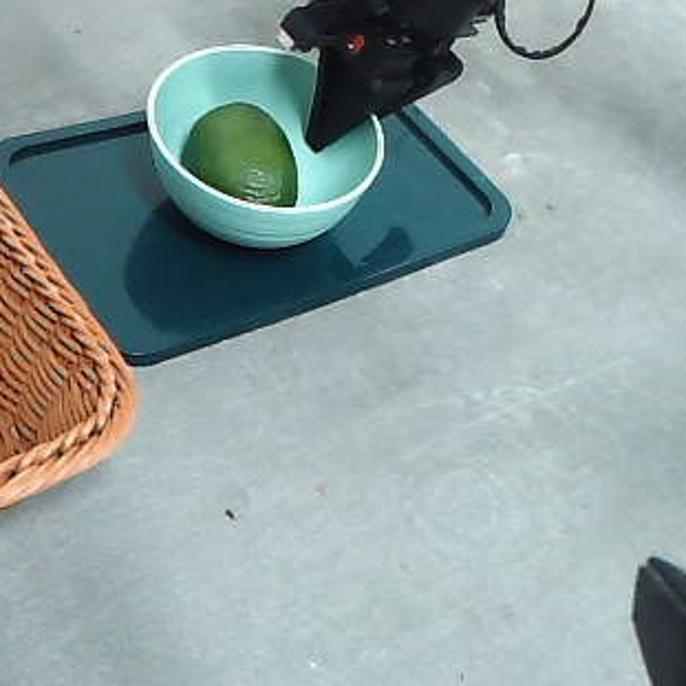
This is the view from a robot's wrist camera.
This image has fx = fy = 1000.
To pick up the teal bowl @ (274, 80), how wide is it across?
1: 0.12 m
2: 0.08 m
1

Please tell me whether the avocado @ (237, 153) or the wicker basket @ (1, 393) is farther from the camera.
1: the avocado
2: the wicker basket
1

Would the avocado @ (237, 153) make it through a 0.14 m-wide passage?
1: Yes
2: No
1

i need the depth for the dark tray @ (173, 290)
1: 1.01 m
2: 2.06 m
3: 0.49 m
3

